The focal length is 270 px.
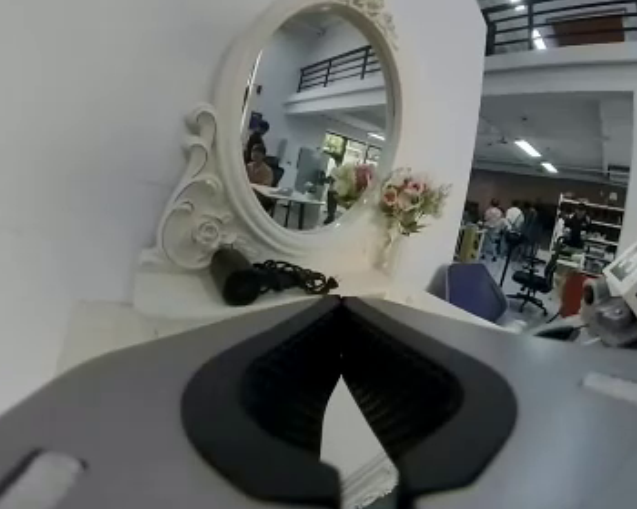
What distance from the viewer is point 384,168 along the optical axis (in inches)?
28.90

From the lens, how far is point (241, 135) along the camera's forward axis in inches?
19.25

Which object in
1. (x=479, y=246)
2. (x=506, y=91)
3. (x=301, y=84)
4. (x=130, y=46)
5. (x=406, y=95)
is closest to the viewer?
(x=130, y=46)

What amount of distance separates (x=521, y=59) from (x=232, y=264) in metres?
3.480

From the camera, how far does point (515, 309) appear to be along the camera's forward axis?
3.708 m

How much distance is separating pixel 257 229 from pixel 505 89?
3394 millimetres

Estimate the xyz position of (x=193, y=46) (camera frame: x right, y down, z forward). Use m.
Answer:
(-0.241, -0.363, 0.382)

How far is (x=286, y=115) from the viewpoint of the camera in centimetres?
53.3

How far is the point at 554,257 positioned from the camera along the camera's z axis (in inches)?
145.05

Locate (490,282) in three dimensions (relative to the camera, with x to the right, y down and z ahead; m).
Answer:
(0.839, 0.179, 1.259)

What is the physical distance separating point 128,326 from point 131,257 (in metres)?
0.127

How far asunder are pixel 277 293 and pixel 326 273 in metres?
0.208

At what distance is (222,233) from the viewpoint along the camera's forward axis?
53.6cm

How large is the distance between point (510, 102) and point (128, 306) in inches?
160.22

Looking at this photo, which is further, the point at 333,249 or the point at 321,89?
the point at 333,249

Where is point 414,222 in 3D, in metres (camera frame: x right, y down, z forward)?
(0.262, -0.080, 0.731)

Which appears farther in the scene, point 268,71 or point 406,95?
point 406,95

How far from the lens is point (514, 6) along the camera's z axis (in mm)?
1977

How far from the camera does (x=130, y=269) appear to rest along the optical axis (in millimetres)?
489

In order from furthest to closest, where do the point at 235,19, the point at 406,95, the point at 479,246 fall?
the point at 479,246
the point at 406,95
the point at 235,19

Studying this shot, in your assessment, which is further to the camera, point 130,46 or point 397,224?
point 397,224

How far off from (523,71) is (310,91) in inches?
124.77

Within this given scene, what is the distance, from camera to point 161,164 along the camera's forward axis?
0.447m
